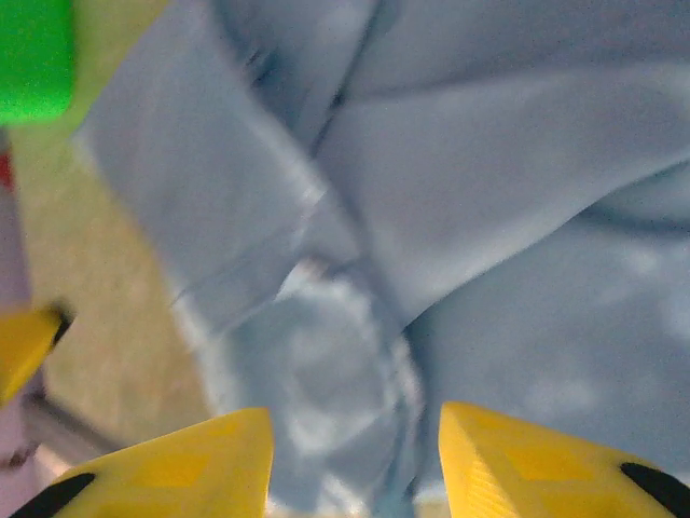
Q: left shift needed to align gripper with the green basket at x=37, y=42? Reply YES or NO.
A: YES
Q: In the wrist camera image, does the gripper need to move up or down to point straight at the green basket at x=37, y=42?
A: up
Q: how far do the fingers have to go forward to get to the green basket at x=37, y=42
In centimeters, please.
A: ~30.4 cm
